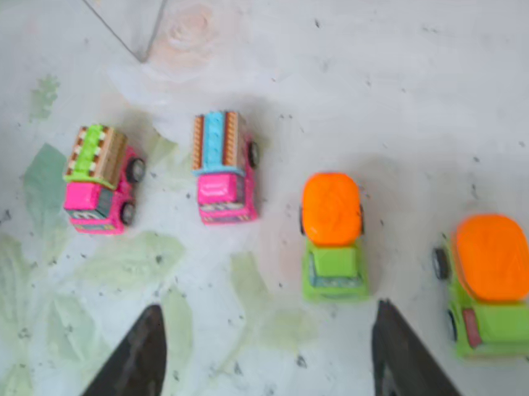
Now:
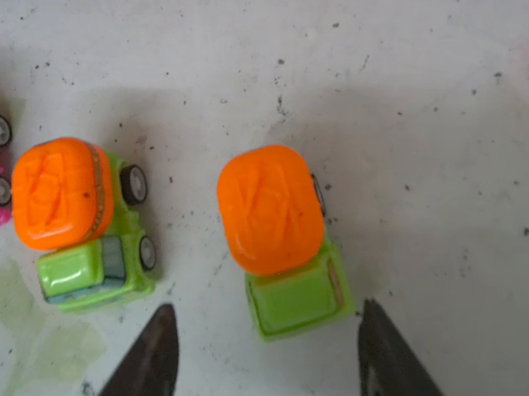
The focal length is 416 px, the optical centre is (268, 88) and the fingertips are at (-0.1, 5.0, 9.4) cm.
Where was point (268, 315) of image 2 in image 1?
[488, 329]
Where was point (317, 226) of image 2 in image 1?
out of view
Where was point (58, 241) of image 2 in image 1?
[337, 240]
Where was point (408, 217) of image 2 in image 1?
out of view
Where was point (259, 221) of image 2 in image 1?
[492, 261]
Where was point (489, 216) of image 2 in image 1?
out of view
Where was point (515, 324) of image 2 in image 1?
out of view
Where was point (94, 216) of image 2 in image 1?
[356, 231]
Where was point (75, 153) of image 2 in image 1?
[351, 184]
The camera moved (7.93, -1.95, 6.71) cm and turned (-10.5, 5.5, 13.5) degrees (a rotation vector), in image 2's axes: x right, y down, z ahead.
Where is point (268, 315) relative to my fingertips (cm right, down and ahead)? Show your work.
In image 1: (488, 329)
Lens distortion: small
With the camera's turn undone = (488, 329) rotated by (10.5, -5.5, -13.5) degrees = (462, 183)
Disparity in x = 462 - 268 = 194 px
Pixels from centre = 462 - 268 = 194 px
Depth = (focal length × move right - pixels from centre × move ahead) / disparity = (416 × 7.93 - 194 × 6.71) / 194 = (3298.88 - 1301.74) / 194 = 1997.14 / 194 = 10.3 cm
Right of the camera ≈ 0.0 cm
Down from the camera ≈ 5.3 cm
From the fingertips = (right, down, depth) - fingertips = (0.0, 5.3, 10.3) - (-0.1, 5.0, 9.4) = (0.1, 0.3, 0.9) cm
Is that point where the fingertips would close? maybe
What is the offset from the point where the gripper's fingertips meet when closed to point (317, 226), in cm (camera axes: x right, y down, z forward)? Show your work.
In image 1: out of view, so can't triangulate
Depth by eye ≈ 10.3 cm
Right of the camera ≈ 1.2 cm
Down from the camera ≈ 3.2 cm
From the fingertips = (right, down, depth) - fingertips = (1.2, 3.2, 10.3) - (-0.1, 5.0, 9.4) = (1.3, -1.8, 0.9) cm
Is that point where the fingertips would close? no
